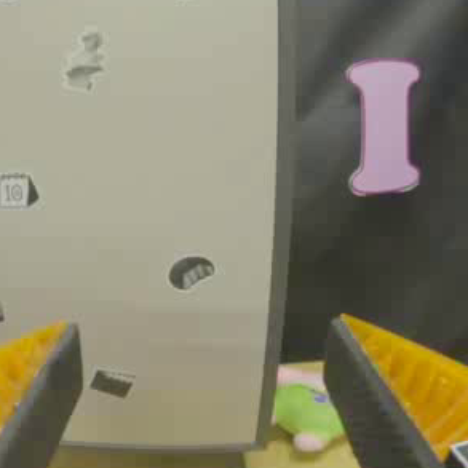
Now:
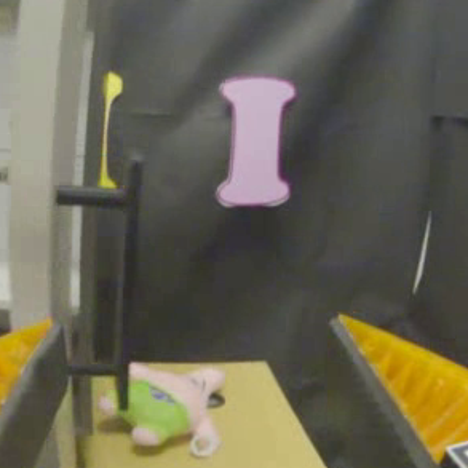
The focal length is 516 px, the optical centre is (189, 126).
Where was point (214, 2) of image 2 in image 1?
out of view
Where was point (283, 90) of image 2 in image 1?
[408, 72]
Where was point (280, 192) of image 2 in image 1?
[411, 177]
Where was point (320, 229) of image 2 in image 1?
[447, 212]
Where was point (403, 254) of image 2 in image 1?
out of view
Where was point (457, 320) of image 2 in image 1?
out of view
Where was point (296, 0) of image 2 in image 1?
out of view
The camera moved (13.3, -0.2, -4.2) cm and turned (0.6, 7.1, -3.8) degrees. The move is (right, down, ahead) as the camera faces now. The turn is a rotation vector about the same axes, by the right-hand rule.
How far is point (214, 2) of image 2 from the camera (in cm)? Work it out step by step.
Same point in image 1: out of view, so can't triangulate
Estimated depth ≈ 106.2 cm
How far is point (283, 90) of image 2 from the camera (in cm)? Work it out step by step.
Same point in image 1: (408, 72)
Lens distortion: too large to triangulate
Estimated depth ≈ 108.2 cm
